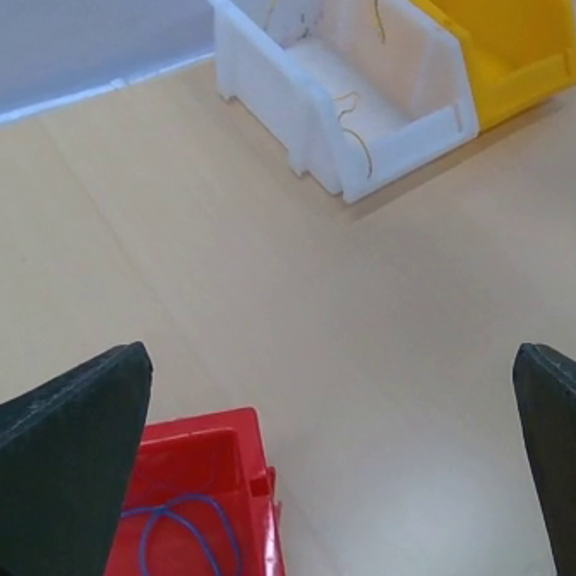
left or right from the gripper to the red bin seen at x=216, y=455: left
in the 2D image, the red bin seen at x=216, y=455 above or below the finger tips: below
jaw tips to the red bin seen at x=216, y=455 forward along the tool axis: 4.2 cm
